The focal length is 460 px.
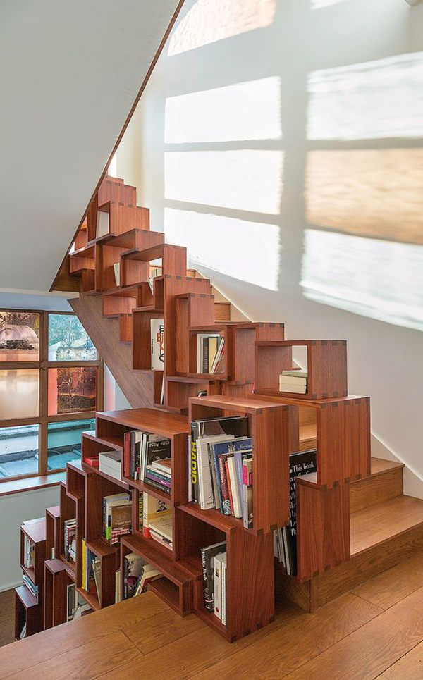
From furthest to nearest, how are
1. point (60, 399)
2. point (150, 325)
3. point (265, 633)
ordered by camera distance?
point (60, 399)
point (150, 325)
point (265, 633)

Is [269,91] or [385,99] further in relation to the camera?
[269,91]

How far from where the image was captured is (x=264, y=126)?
10.2 ft

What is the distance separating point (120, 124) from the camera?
7.13ft

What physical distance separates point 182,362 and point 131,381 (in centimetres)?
51

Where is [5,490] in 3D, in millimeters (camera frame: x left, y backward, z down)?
(1808, -4062, 1317)

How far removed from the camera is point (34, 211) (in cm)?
244

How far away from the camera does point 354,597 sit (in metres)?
1.76

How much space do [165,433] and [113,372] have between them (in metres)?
1.11

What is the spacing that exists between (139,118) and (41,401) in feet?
9.26

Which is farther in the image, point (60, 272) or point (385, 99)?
point (60, 272)

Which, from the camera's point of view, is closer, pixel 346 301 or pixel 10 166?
pixel 10 166

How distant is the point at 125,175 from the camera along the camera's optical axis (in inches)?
170

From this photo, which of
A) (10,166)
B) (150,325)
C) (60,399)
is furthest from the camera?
(60,399)

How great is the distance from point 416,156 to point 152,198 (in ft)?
7.86

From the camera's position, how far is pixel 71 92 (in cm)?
197

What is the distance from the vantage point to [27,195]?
2334mm

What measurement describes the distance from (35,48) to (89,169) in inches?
24.3

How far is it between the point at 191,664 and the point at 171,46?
14.1 ft

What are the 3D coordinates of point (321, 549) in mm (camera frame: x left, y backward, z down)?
(-394, -1665, 752)

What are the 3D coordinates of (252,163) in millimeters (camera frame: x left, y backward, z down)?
(-284, -3191, -1219)

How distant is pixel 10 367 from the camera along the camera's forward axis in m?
4.32

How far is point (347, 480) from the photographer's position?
1633 millimetres
